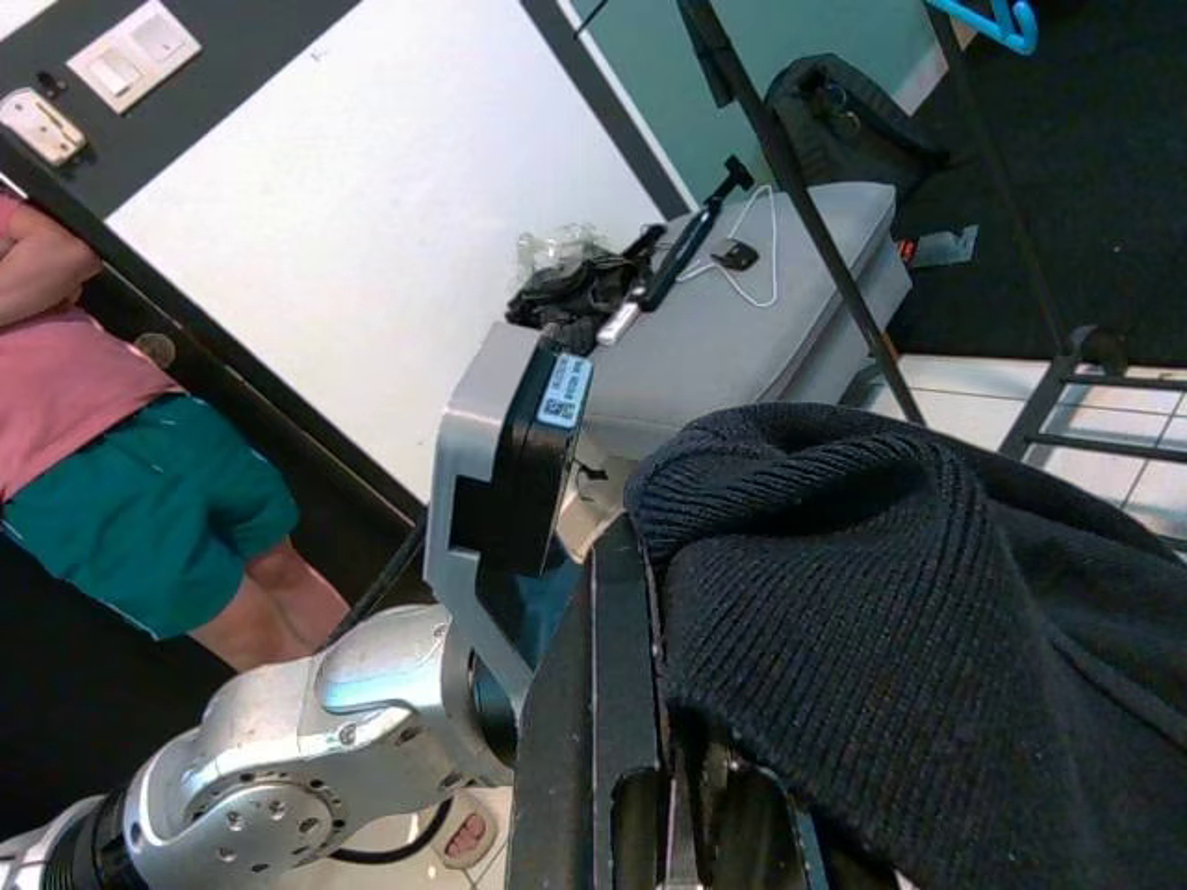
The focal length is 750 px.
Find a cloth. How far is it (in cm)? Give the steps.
Pixel: (154, 518)
Edge pixels: (85, 446), (233, 594)
Size in the image = sqrt((233 - 85)^2 + (594 - 446)^2) = 209 px
Actual size: about 29.1 cm
Depth = focal length * actual size / size in the image = 750 * 29.1 / 209 = 104.4 cm
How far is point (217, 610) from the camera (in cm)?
111.1
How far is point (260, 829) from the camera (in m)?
0.26
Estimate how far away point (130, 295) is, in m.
1.13
